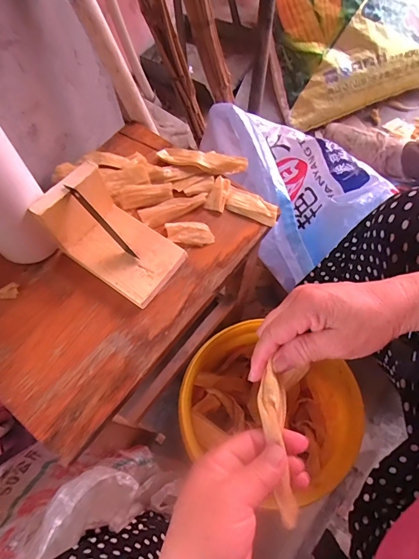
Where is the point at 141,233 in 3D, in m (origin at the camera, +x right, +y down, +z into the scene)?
(-0.074, -0.050, 0.405)

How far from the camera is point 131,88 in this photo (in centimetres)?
45.4

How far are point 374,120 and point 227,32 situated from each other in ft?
1.659

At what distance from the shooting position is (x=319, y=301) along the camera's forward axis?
28.1cm

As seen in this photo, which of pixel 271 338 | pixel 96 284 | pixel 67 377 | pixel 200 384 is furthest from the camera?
pixel 200 384

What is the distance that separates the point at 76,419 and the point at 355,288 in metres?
0.270

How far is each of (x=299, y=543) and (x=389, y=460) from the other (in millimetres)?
385

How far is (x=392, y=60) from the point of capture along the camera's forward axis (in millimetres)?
927

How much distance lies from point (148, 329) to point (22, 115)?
0.269m

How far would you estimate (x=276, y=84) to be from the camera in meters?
1.024

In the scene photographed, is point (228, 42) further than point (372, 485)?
Yes

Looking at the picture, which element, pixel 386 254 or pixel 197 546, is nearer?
pixel 197 546

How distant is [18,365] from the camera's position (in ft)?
1.185

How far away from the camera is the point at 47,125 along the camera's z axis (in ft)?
1.454

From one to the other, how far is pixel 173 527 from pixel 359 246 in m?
0.393

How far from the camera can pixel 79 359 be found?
365 mm

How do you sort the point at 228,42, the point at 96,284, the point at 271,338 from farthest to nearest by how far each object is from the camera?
the point at 228,42 > the point at 96,284 > the point at 271,338

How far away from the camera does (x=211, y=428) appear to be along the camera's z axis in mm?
598

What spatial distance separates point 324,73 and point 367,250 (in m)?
0.695

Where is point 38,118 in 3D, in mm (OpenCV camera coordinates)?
(-195, -184, 424)

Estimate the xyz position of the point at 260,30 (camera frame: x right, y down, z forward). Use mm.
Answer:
(105, -510, 760)

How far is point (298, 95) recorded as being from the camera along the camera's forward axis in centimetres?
99.2

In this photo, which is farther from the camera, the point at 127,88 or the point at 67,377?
the point at 127,88
